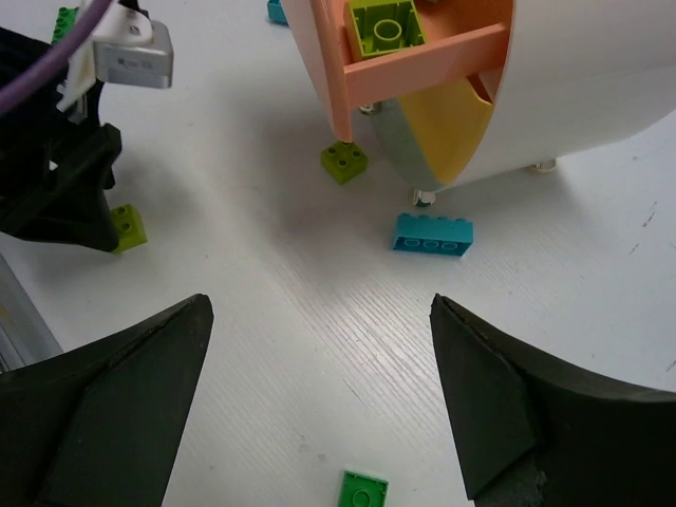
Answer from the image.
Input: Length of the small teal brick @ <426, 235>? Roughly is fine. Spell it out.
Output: six centimetres
